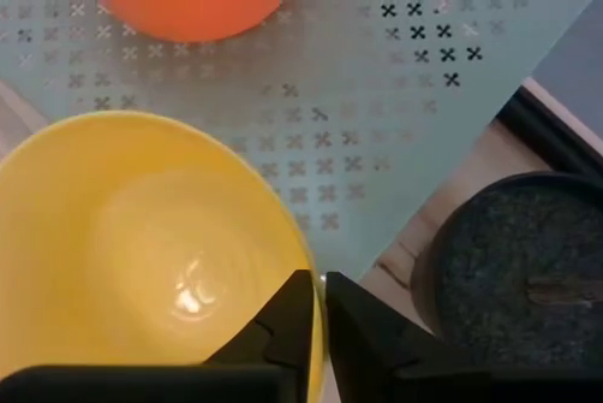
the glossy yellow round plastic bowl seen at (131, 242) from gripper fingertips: 8 cm
